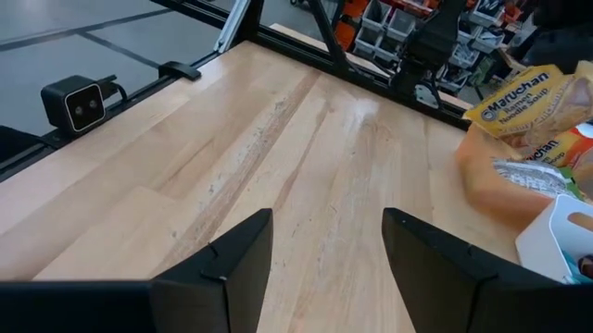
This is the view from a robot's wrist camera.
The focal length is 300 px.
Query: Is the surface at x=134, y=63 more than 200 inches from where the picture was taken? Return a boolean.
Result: False
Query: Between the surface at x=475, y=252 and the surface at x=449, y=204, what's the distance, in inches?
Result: Best guess: 15.8 inches.
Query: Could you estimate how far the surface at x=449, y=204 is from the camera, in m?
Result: That's 0.429 meters.
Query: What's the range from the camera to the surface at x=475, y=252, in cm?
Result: Looks like 7.0 centimeters.
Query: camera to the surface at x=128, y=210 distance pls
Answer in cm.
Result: About 27.6 centimeters.
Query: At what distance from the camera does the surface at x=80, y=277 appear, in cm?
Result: I'd estimate 22.3 centimeters.
